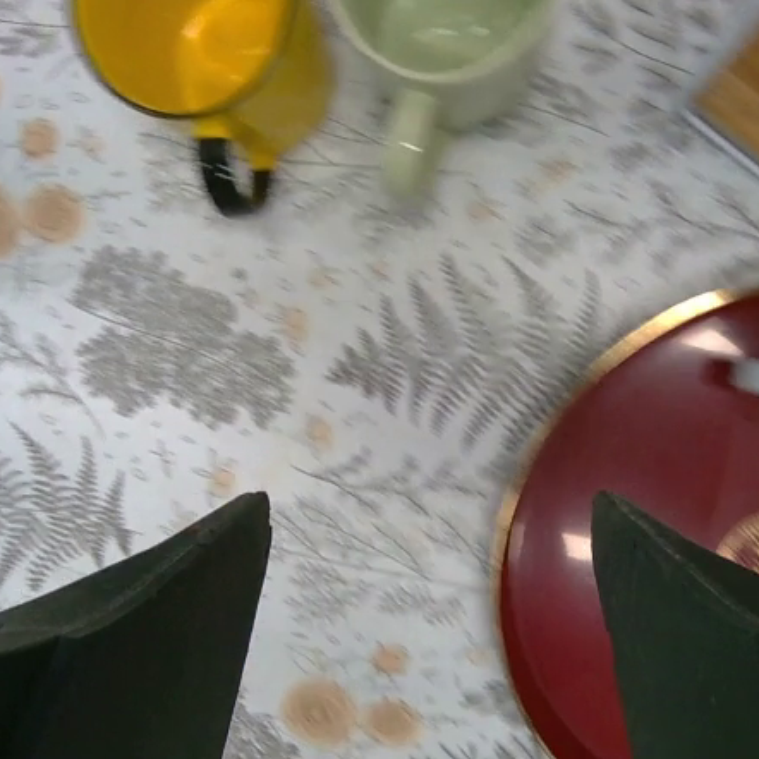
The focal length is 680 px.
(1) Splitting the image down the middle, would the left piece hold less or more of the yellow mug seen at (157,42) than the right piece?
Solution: more
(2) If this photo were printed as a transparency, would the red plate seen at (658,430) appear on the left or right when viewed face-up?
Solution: right
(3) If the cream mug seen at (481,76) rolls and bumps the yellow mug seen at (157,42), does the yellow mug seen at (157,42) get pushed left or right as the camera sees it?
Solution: left
